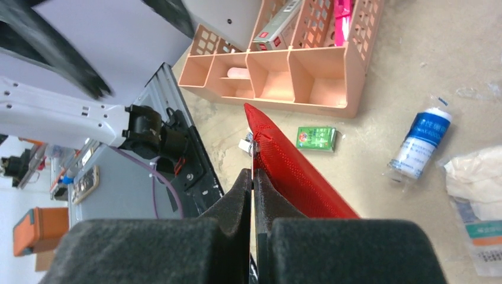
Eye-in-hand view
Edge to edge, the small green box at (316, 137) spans 3 centimeters.
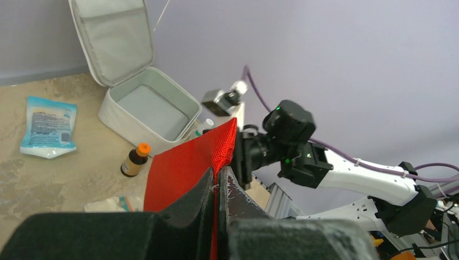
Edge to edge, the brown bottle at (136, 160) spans 4 centimeters.
